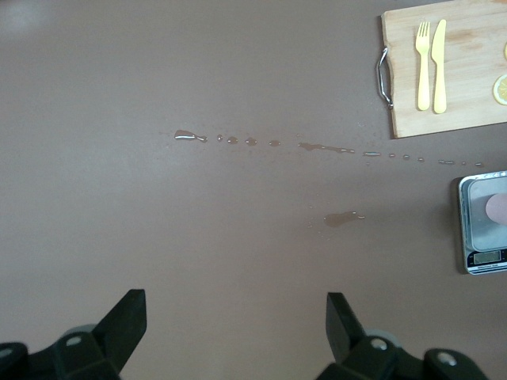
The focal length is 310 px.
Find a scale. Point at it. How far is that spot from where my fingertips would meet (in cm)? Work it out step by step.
Where the fingertips would meet: at (236, 309), depth ≈ 16.4 cm
Scale: at (483, 191), depth ≈ 58.7 cm
Ahead = object depth - fingertip depth = 58.7 - 16.4 = 42.3 cm
Right of the fingertips ≈ 44.9 cm
Down from the fingertips ≈ -6.5 cm
Total distance = √(ahead² + right² + down²) = √(42.3² + 44.9² + (-6.5)²) = 62.0 cm
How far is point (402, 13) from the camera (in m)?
0.572
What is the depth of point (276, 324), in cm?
64.6
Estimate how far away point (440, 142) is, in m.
0.610
